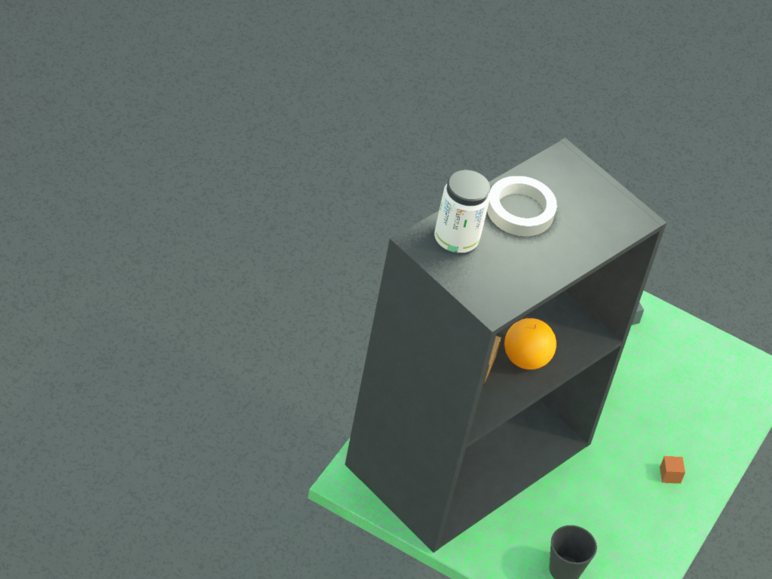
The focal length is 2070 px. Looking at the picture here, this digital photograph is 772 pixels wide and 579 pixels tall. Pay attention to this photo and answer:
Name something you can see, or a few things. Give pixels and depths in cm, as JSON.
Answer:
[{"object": "jar", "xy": [462, 211], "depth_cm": 307.5}, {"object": "cup", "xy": [571, 552], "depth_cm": 350.1}]

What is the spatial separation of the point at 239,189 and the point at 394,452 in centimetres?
192.8

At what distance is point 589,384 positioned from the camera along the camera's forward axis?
358.5 centimetres

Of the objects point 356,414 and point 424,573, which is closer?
point 356,414

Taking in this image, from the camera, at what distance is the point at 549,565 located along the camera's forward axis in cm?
347.8

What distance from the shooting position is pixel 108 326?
4892 millimetres

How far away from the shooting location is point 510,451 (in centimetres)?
363.2

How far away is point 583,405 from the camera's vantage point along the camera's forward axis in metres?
3.625

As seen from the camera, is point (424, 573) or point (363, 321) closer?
point (424, 573)

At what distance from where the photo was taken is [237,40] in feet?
18.422

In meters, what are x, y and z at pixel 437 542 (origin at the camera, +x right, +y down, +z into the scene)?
(0.087, 0.424, 3.464)

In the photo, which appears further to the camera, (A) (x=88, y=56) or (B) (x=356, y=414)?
(A) (x=88, y=56)

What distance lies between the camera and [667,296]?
519.9 cm

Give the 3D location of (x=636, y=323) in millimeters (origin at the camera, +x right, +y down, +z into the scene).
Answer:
(471, 65, 3887)

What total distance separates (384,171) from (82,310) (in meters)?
0.914

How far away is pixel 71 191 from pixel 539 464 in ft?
6.393

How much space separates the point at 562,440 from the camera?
3.664 meters

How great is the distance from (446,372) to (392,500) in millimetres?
396
